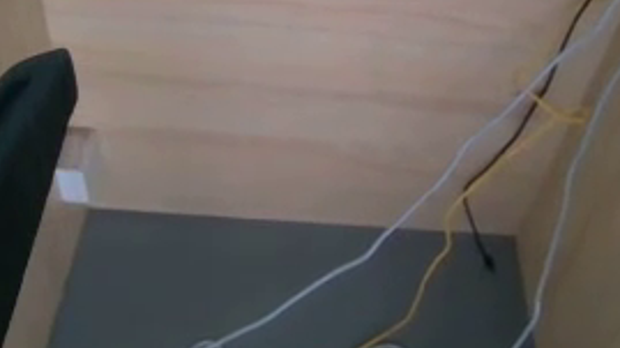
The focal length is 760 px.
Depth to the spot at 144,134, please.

117.9 cm or so.

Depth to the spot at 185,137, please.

117.7 cm or so.

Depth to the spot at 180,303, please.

125.2 cm or so.

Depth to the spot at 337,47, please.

102.5 cm or so.

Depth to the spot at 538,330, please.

122.4 cm or so.

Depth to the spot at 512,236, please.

134.4 cm or so.

